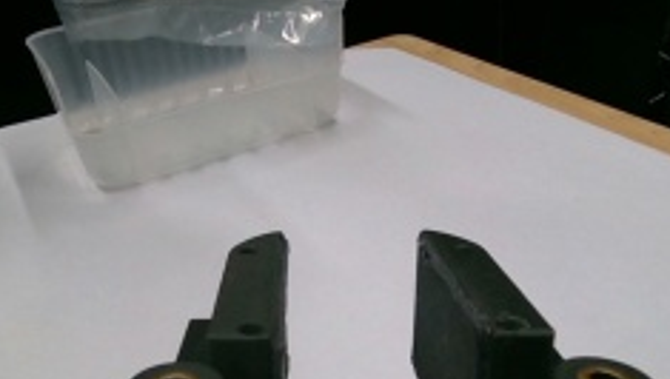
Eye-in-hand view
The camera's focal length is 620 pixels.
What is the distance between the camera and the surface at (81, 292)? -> 36 centimetres.
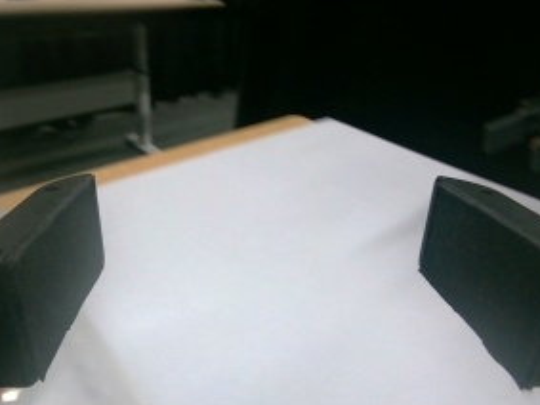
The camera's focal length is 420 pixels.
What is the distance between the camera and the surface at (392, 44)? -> 130 centimetres.
